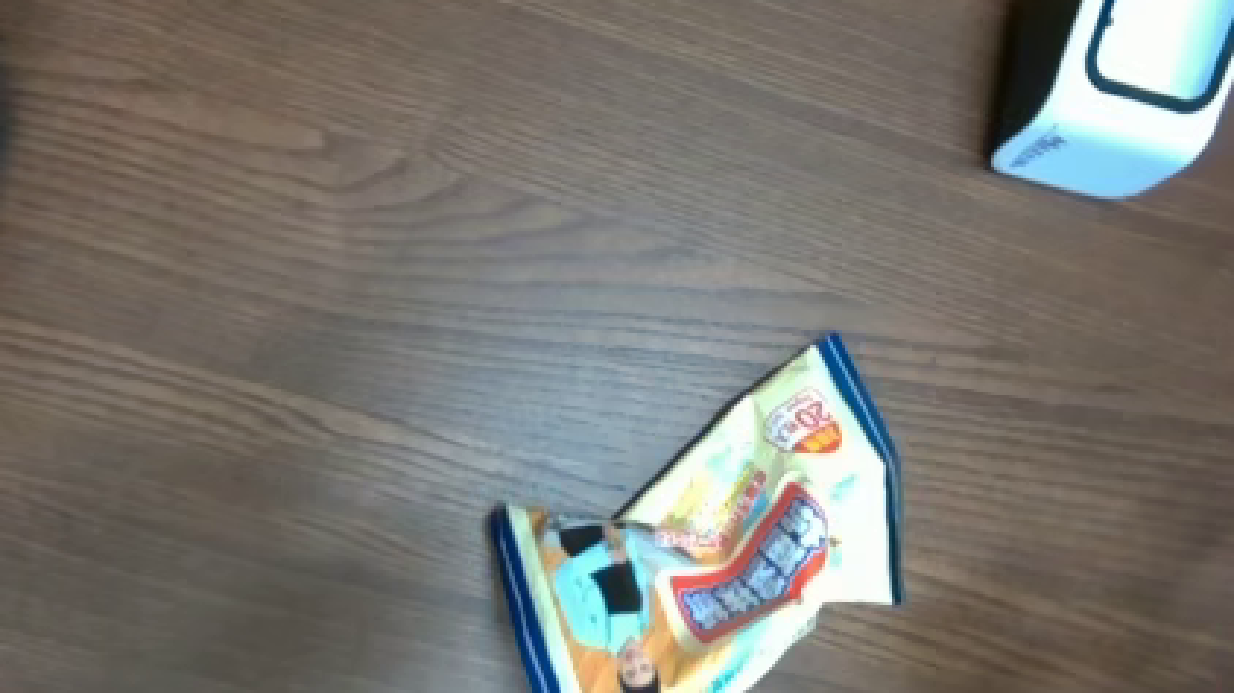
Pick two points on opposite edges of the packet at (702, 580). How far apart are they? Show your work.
Actual size ≈ 19.6 cm
Edge pixels: (530, 672), (899, 476)
Apparent size = √((899 − 530)² + (672 − 476)²) = 418 px
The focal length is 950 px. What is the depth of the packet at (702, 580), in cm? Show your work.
Distance from the camera = focal length × actual size ÷ apparent size = 950 × 19.6 ÷ 418 = 44.5 cm
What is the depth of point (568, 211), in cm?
46.3
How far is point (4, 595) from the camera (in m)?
0.41
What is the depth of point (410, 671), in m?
0.44
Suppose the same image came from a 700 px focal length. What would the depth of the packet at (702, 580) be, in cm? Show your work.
Distance from the camera = focal length × actual size ÷ apparent size = 700 × 19.6 ÷ 418 = 32.8 cm
